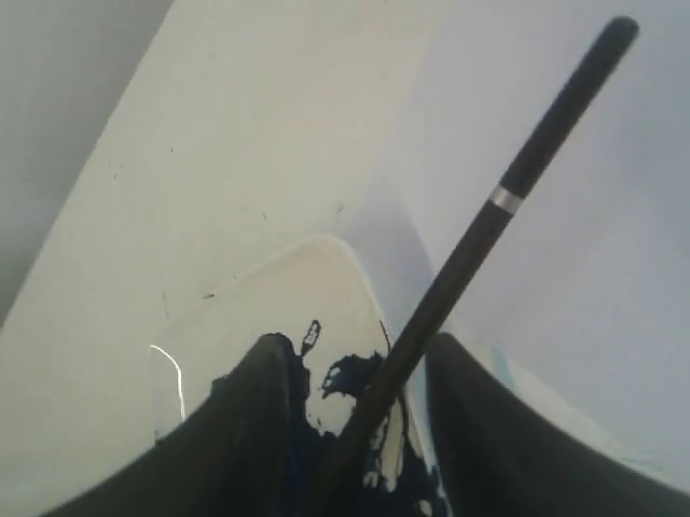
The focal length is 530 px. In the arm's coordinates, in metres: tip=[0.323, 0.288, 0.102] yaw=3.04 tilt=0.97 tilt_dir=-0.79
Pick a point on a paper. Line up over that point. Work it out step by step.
Paper: pixel (604, 269)
Spot straight below the gripper: (556, 373)
Gap right in the image ≈ 0.019 m
Gap up in the image ≈ 0.034 m
Image right, in the arm's axes = (cos(yaw), sin(yaw)) = (cos(3.04), sin(3.04)) = (-0.995, 0.101)
Image up, in the arm's axes = (-sin(yaw), cos(yaw)) = (-0.101, -0.995)
Move = gap right * image right + gap up * image up = 0.019 * (-0.995, 0.101) + 0.034 * (-0.101, -0.995) = (-0.022, -0.032) m
Target = tip + move = (0.323, 0.288) + (-0.022, -0.032) = (0.301, 0.256) m
Distance to move = sqrt((-0.022)^2 + (-0.032)^2) = 0.039 m
Lined up to begin with (within 0.02 m)? 0.039 >= 0.02, so no
